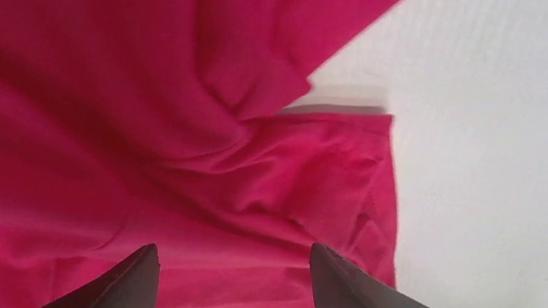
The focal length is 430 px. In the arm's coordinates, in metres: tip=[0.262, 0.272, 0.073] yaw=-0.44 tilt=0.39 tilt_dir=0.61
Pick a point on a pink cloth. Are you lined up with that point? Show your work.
Pink cloth: pixel (87, 88)
Spot straight below the gripper: (212, 188)
Gap right in the picture ≈ -0.045 m
Gap up in the picture ≈ 0.049 m
Picture right, in the arm's axes = (cos(yaw), sin(yaw)) = (cos(-0.44), sin(-0.44)) = (0.905, -0.426)
Picture up, in the arm's axes = (-sin(yaw), cos(yaw)) = (0.426, 0.905)
Move = gap right × picture right + gap up × picture up = -0.045 × (0.905, -0.426) + 0.049 × (0.426, 0.905) = (-0.020, 0.064) m
New position = tip + move = (0.262, 0.272) + (-0.020, 0.064) = (0.242, 0.336) m
Distance to move = √((-0.020)² + 0.064²) = 0.067 m
Lined up (within 0.02 m)? 0.067 ≥ 0.02, so no
